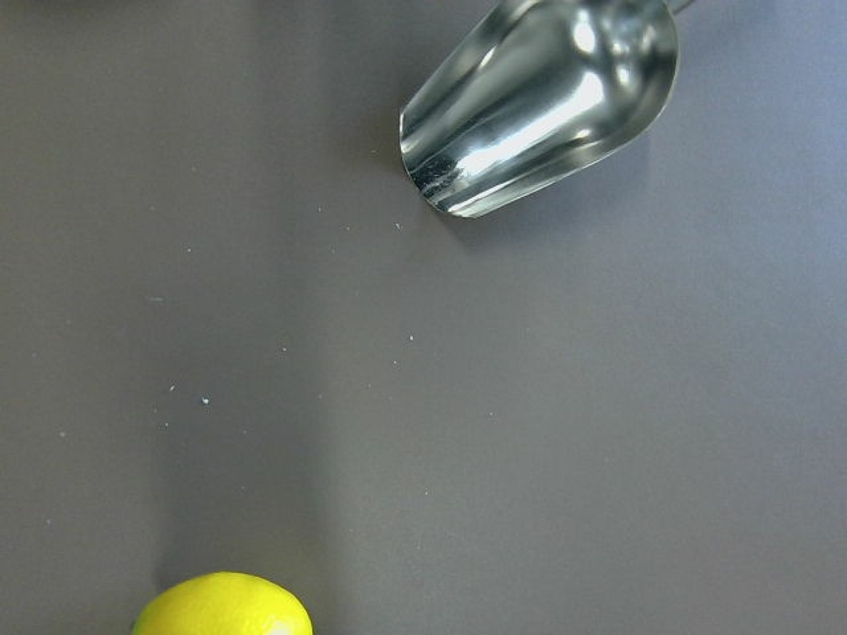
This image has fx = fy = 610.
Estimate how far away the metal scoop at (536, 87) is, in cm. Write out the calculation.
Actual size ≈ 14.8 cm
Edges: (401, 152), (673, 22)
Size in the image = sqrt((673 - 401)^2 + (152 - 22)^2) = 301 px
Depth = focal length * actual size / size in the image = 610 * 14.8 / 301 = 30.0 cm
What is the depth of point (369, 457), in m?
0.34
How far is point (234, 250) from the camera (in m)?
0.34
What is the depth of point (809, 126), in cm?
34.7
